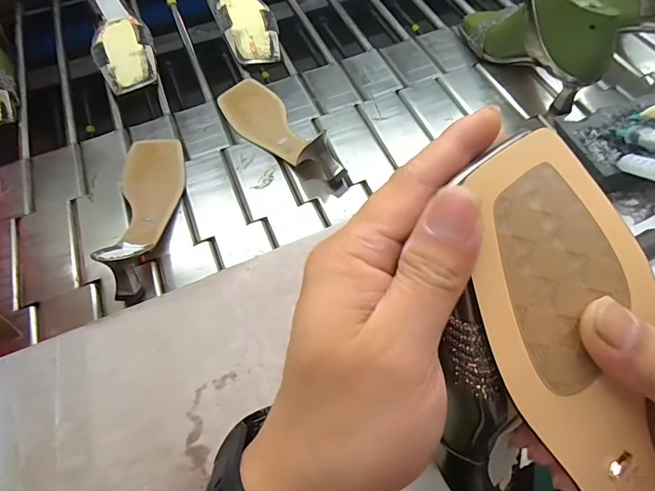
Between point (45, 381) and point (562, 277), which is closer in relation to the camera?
point (562, 277)

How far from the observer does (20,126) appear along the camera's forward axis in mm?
579

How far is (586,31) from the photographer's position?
1.505ft

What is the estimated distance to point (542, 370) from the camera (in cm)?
15.4

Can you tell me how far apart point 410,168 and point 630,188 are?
14.87 inches

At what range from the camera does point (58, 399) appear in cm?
34.1

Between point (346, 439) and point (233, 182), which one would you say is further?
point (233, 182)

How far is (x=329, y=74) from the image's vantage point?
1.981 feet

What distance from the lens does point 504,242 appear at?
15.2cm

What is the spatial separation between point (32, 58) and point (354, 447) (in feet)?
2.920

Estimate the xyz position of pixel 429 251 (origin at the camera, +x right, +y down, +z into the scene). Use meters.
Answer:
(0.034, 0.002, 0.138)

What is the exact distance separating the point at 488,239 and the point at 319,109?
1.531ft

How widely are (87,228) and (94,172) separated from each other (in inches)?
3.50

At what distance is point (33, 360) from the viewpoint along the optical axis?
35.7 centimetres

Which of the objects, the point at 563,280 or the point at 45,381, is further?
the point at 45,381

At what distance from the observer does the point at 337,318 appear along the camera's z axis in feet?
0.457

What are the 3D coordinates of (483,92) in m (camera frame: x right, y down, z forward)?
(0.223, -0.218, 0.582)

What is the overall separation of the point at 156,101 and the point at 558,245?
23.18 inches

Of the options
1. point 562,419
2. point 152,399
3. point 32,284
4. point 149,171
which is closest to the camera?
point 562,419

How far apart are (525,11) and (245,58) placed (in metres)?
0.381

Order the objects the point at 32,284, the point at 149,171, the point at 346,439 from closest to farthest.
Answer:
the point at 346,439
the point at 32,284
the point at 149,171

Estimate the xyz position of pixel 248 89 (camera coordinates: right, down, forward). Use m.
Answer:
(-0.111, -0.221, 0.589)

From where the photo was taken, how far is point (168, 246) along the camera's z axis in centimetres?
47.3
